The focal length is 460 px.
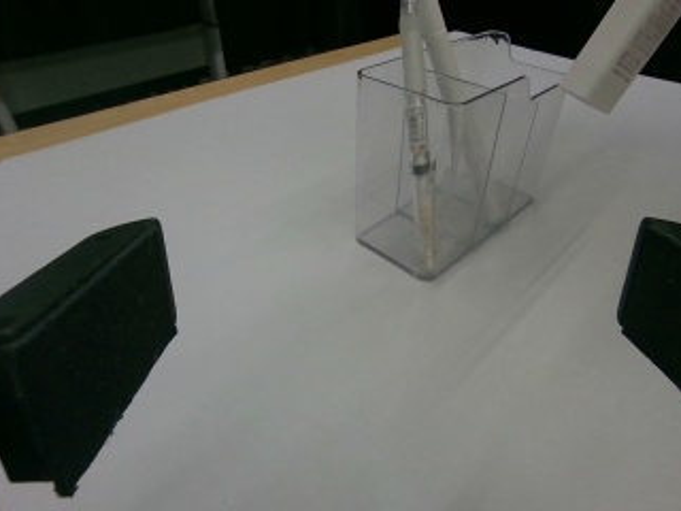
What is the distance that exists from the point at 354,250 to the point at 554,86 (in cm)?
14.8

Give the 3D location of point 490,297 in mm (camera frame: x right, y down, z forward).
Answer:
(82, 23, 248)

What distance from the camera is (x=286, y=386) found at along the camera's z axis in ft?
0.681

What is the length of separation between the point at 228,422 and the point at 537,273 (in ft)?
0.607

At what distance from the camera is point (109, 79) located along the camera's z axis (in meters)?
1.646

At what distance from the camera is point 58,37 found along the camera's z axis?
59.48 inches

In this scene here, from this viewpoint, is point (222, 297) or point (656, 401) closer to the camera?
point (656, 401)

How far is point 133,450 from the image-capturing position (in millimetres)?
186

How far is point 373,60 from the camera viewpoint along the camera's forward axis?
0.577 meters

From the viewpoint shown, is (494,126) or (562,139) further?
(562,139)

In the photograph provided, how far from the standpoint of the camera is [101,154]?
381 mm

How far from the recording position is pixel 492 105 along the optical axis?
0.691 ft

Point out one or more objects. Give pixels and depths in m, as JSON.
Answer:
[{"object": "holder", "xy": [445, 160], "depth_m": 0.209}]

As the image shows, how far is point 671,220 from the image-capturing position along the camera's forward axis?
0.304 metres

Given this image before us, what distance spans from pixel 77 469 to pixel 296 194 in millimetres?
278

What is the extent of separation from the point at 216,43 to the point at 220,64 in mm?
80

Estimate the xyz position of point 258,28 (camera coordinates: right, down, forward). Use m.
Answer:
(-0.429, -1.196, 2.453)

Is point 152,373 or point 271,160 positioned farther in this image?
point 271,160
